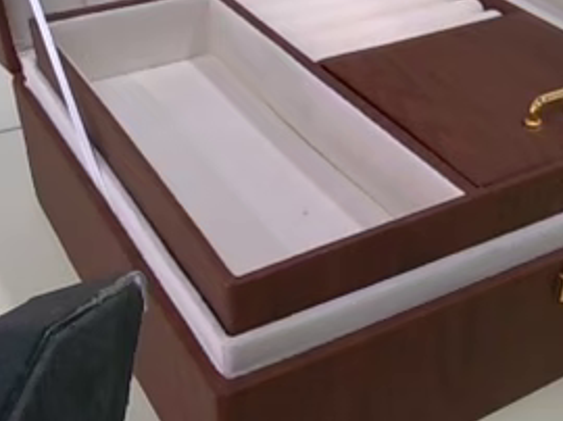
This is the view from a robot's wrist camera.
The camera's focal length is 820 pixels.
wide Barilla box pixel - Wide Barilla box not visible
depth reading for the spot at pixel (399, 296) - 7.3 inches
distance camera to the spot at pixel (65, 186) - 10.1 inches
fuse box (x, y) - Fuse box not found
